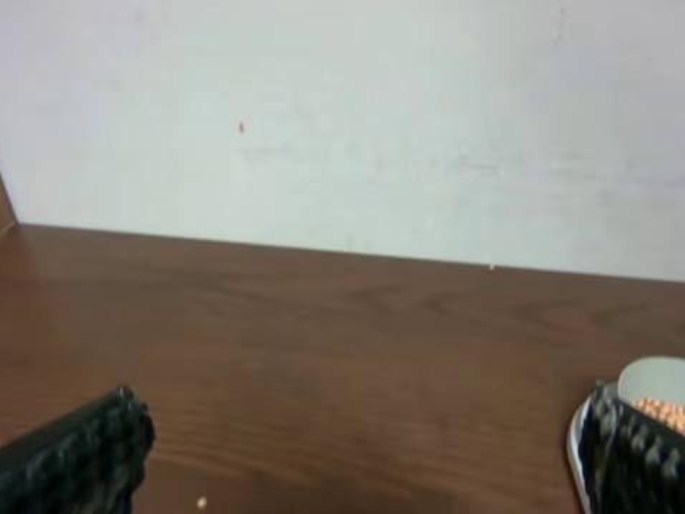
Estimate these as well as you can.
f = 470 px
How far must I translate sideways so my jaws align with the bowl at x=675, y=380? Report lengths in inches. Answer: Right: 10 in.
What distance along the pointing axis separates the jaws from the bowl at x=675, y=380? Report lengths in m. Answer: 0.23 m.
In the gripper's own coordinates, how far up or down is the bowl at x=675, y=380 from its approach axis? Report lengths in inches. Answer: Down: 7 in.
